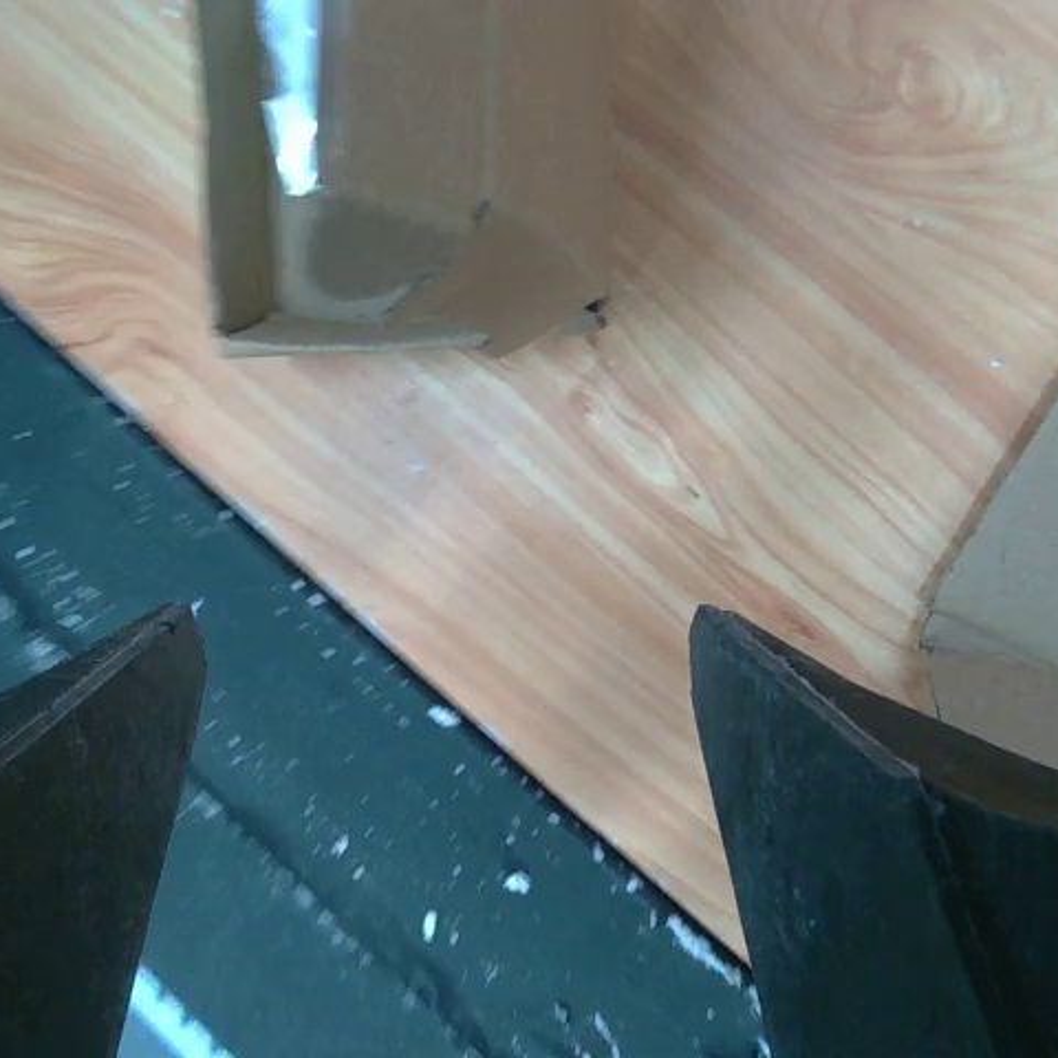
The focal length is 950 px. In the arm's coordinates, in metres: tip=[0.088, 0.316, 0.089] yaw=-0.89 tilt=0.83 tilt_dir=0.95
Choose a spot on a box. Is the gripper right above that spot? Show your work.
Box: pixel (408, 166)
Spot straight below the gripper: (520, 574)
Error right in the image ≈ 0.017 m, ignoring height (the point only appears left of the landing spot because of the viewpoint)
Error up in the image ≈ 0.059 m
Image right, in the arm's axes = (cos(yaw), sin(yaw)) = (cos(-0.89), sin(-0.89)) = (0.629, -0.777)
Image up, in the arm's axes = (-sin(yaw), cos(yaw)) = (0.777, 0.629)
Move = error right × image right + error up × image up = 0.017 × (0.629, -0.777) + 0.059 × (0.777, 0.629) = (0.057, 0.024) m
Goal = tip + move = (0.088, 0.316) + (0.057, 0.024) = (0.145, 0.340) m
Distance to move = √(0.057² + 0.024²) = 0.062 m
Lined up (within 0.02 m)? 0.062 ≥ 0.02, so no
